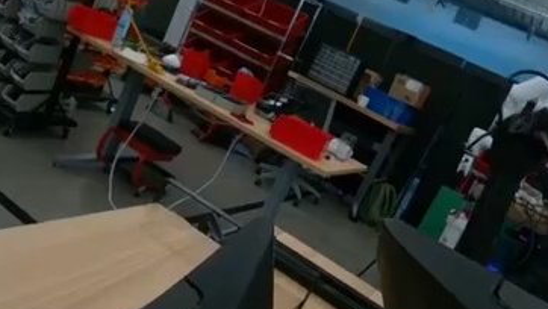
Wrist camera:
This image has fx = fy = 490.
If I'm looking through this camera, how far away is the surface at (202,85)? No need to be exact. 9 feet
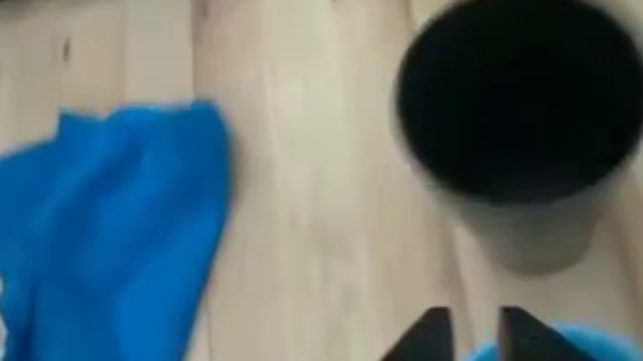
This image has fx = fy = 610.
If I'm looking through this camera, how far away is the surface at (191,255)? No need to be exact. 1 foot
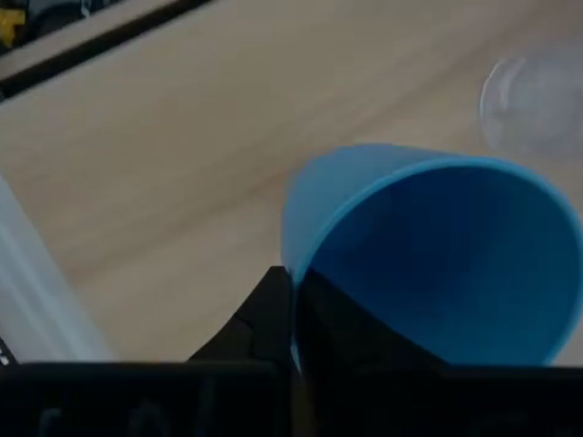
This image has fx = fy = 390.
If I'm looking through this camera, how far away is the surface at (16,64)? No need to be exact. 1 foot
